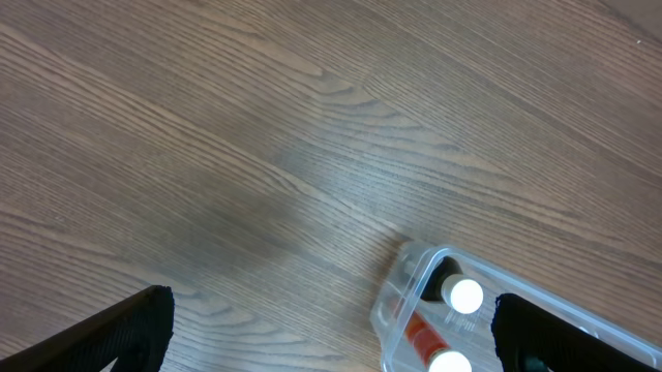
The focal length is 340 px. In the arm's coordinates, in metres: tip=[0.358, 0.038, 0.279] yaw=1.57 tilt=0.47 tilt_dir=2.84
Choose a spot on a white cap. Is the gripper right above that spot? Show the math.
White cap: at (460, 288)
Where the gripper would land: (292, 215)
Offset right in the picture ≈ 0.139 m
Offset up in the picture ≈ -0.053 m
Picture right, in the arm's axes = (cos(yaw), sin(yaw)) = (cos(1.57), sin(1.57)) = (0.001, 1.000)
Picture up, in the arm's axes = (-sin(yaw), cos(yaw)) = (-1.000, 0.001)
Move = offset right × picture right + offset up × picture up = 0.139 × (0.001, 1.000) + (-0.053) × (-1.000, 0.001) = (0.053, 0.139) m
Goal = tip + move = (0.358, 0.038) + (0.053, 0.139) = (0.411, 0.177) m
Distance to move = √(0.053² + 0.139²) = 0.149 m
Lined up (within 0.02 m)? 0.149 ≥ 0.02, so no
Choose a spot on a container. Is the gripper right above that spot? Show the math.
Container: at (462, 329)
Where the gripper would land: (292, 215)
Offset right in the picture ≈ 0.208 m
Offset up in the picture ≈ -0.141 m
Picture right, in the arm's axes = (cos(yaw), sin(yaw)) = (cos(1.57), sin(1.57)) = (0.001, 1.000)
Picture up, in the arm's axes = (-sin(yaw), cos(yaw)) = (-1.000, 0.001)
Move = offset right × picture right + offset up × picture up = 0.208 × (0.001, 1.000) + (-0.141) × (-1.000, 0.001) = (0.141, 0.208) m
Goal = tip + move = (0.358, 0.038) + (0.141, 0.208) = (0.499, 0.246) m
Distance to move = √(0.141² + 0.208²) = 0.251 m
Lined up (within 0.02 m)? 0.251 ≥ 0.02, so no
